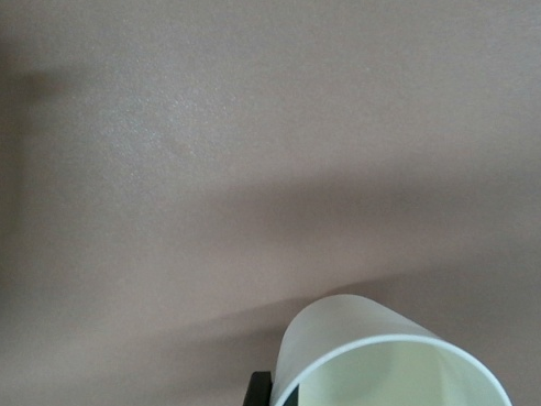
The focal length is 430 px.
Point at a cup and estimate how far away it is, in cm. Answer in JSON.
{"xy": [368, 370], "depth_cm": 20.0}
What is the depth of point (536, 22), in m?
0.197
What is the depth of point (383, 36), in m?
0.194
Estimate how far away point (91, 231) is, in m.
0.203
